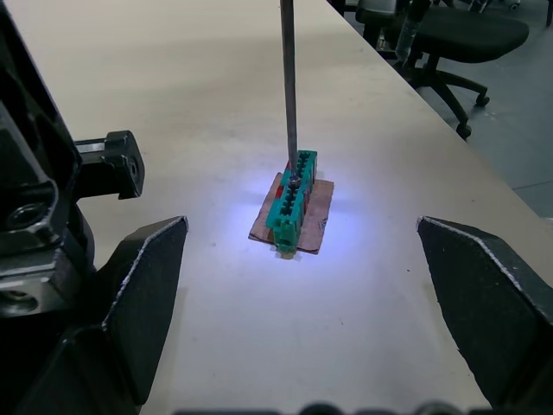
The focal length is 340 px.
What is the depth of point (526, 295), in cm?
6.1
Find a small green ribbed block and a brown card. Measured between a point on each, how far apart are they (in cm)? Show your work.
Small green ribbed block: pixel (287, 213), depth ≈ 12.7 cm
Brown card: pixel (312, 233), depth ≈ 12.9 cm
Gap across the image ≈ 1.2 cm
Depth gap = 12.9 - 12.7 = 0.2 cm
Total distance = √(gap across the image² + depth gap²) = √(1.2² + 0.2²) = 1.2 cm
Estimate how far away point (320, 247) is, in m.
0.126
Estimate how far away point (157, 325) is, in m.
0.077
